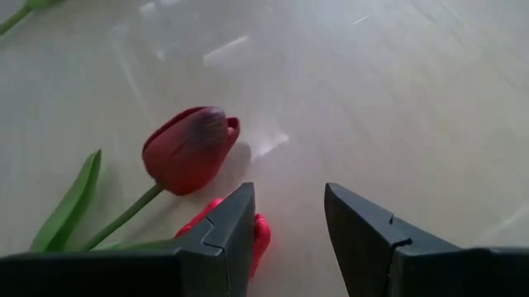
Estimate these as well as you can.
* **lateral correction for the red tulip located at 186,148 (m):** 0.04 left
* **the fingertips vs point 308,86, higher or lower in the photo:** lower
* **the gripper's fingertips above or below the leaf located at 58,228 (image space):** above
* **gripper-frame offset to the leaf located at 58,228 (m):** 0.11 left, 0.02 down, 0.01 forward
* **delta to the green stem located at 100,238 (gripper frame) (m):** 0.09 left, 0.03 down, 0.01 forward
